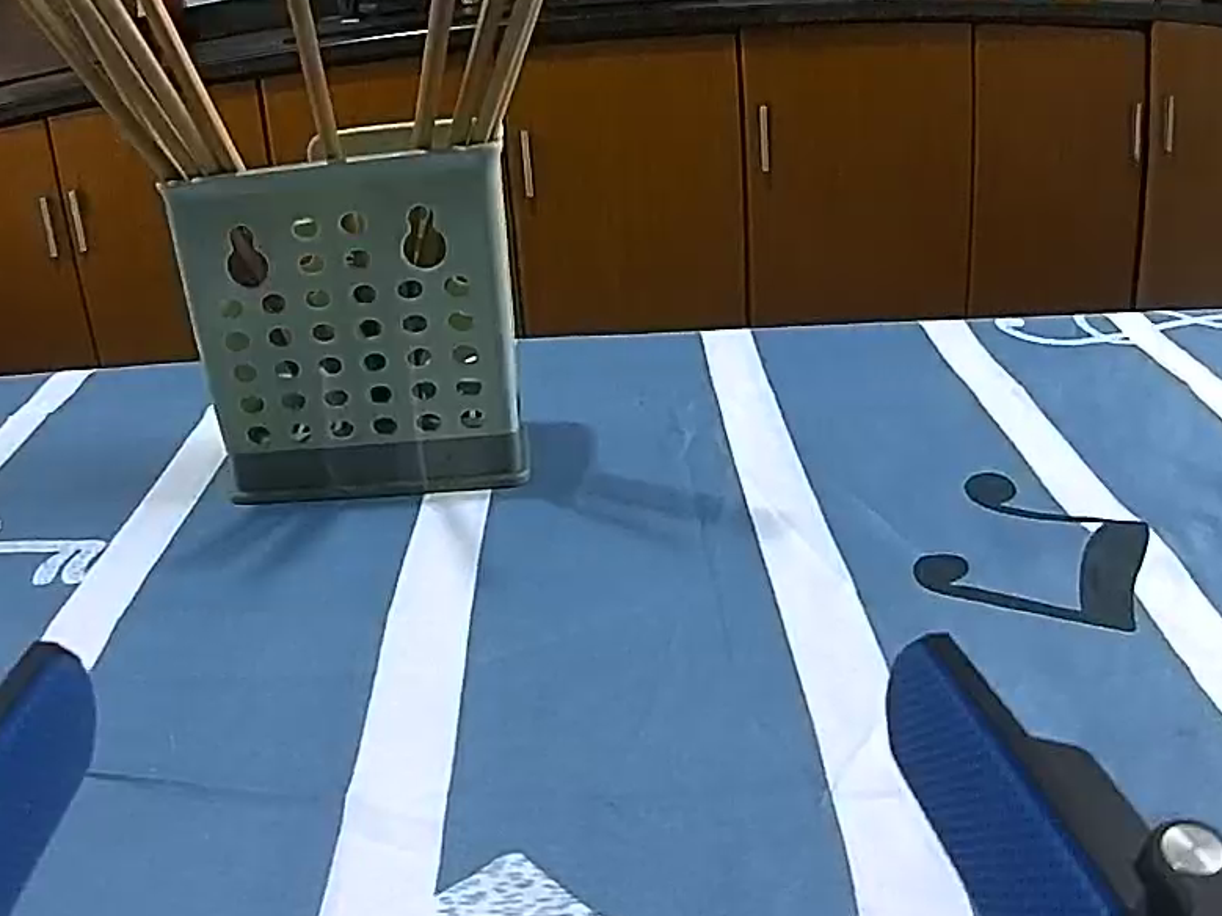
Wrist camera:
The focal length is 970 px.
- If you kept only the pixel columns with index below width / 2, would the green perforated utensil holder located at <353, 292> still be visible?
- Yes.
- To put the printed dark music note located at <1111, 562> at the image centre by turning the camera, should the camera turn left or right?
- Right.
